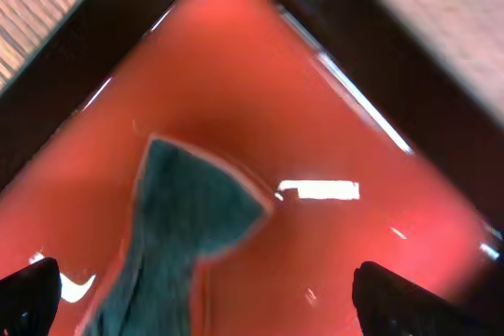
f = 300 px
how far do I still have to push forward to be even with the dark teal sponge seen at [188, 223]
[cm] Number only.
3.6
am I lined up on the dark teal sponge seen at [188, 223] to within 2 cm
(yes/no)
Yes.
